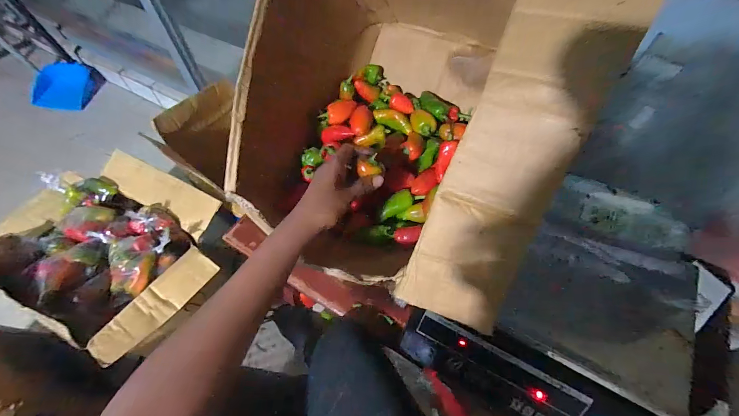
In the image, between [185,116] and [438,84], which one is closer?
[438,84]

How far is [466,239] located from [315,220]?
6.13 inches

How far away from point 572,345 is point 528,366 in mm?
65

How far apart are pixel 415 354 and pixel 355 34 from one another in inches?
22.25

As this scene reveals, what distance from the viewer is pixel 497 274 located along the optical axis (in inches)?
11.35

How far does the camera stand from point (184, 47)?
3.610 feet

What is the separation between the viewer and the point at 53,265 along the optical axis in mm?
638

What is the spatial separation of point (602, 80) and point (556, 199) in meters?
0.462

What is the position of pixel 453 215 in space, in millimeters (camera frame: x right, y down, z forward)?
(78, 6, 293)

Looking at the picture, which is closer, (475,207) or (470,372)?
(475,207)

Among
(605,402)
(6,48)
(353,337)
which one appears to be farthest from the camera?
(6,48)

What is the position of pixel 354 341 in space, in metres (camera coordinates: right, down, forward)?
(-0.025, 0.227, 0.541)

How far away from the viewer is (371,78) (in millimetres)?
617

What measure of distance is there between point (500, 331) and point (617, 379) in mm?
143

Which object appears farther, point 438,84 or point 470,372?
point 438,84

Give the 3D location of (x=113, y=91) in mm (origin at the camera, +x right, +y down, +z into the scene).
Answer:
(-1287, -584, 1598)

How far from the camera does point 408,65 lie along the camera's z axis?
2.041 ft

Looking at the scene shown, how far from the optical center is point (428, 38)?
0.606 metres

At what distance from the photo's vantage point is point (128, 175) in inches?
32.50

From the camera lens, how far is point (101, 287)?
2.210 feet

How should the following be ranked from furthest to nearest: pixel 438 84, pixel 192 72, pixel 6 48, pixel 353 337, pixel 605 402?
pixel 6 48
pixel 192 72
pixel 438 84
pixel 353 337
pixel 605 402

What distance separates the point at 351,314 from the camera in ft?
1.820

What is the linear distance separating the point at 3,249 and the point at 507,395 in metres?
1.060
